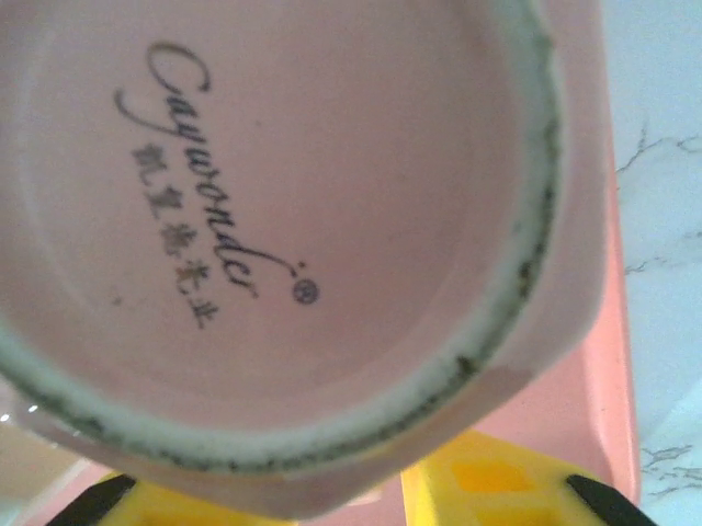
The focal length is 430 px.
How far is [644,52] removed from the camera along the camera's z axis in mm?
134

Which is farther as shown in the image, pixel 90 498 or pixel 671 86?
pixel 671 86

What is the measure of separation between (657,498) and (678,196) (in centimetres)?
11.3

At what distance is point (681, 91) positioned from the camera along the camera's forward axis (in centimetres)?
13.6

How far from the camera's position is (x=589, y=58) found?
0.13 meters

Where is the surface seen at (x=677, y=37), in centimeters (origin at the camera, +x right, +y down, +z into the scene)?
(10.2, -7.1, 13.4)

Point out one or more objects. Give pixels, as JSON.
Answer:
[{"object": "pink mug", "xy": [275, 219]}]

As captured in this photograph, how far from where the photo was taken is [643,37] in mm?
134

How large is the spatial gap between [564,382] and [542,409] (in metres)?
0.01

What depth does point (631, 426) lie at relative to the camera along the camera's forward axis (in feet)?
0.47

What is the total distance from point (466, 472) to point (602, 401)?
0.11 m

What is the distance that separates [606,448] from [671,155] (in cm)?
10.3

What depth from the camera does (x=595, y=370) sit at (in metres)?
0.15

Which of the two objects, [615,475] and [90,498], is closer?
[90,498]

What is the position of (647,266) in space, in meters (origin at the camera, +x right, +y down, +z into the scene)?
(0.102, 0.000, 0.146)

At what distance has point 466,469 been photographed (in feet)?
0.23

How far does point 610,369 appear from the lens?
14.4 centimetres
